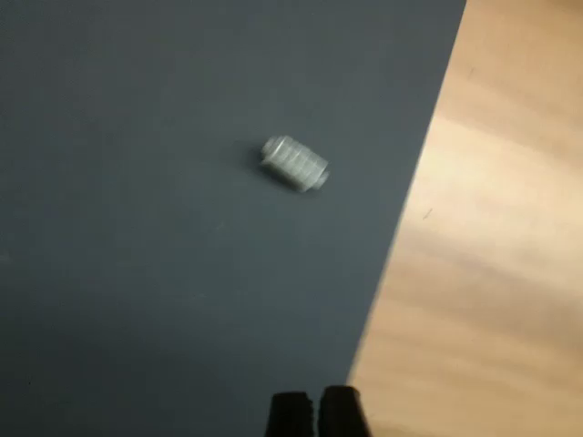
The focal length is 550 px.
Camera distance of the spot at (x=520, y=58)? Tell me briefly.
I'd estimate 0.289 meters.
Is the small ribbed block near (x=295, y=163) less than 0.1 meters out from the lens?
no
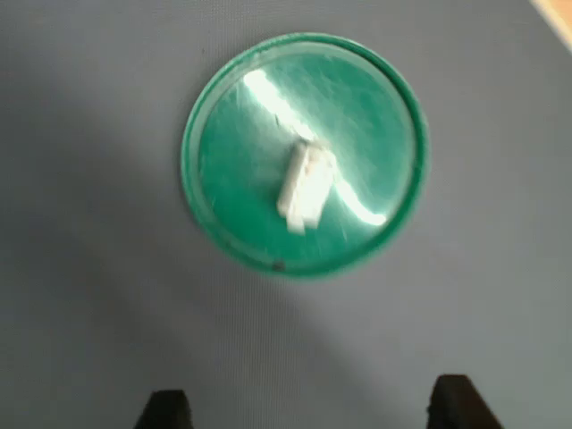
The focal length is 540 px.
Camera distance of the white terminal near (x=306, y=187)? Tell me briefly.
I'd estimate 0.184 meters.
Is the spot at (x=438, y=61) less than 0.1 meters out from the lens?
no
